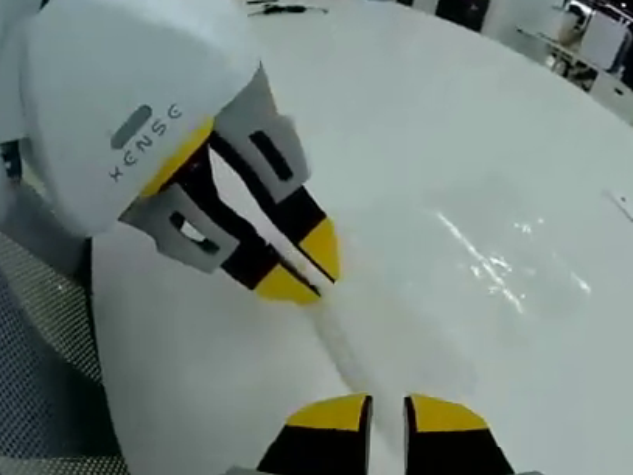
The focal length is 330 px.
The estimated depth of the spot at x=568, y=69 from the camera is 2380 millimeters.
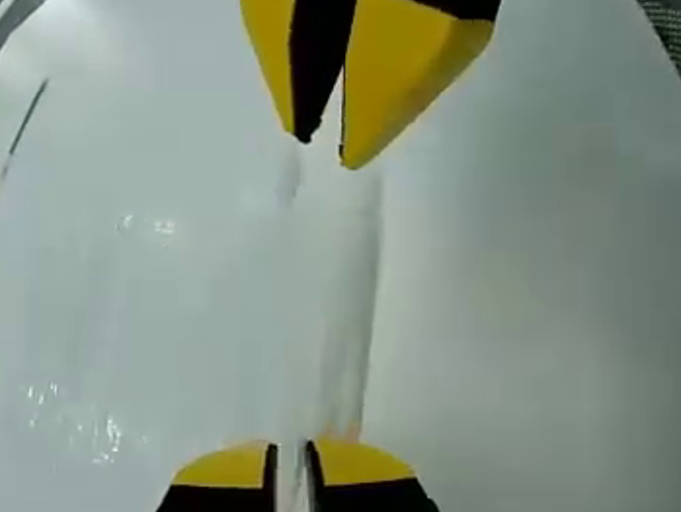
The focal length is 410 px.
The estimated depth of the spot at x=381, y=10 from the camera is 71 millimeters.
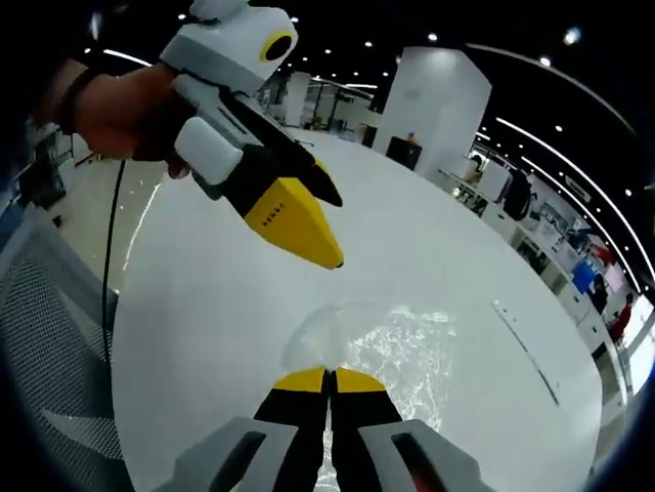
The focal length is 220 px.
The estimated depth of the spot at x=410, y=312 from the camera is 271 millimeters.
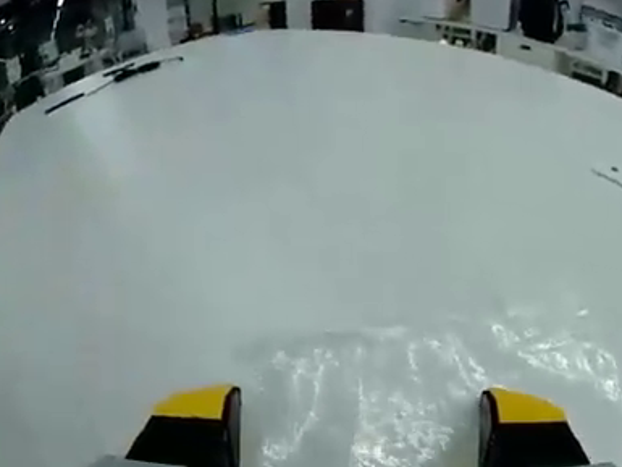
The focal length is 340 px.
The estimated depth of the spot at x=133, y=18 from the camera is 4306 millimeters.
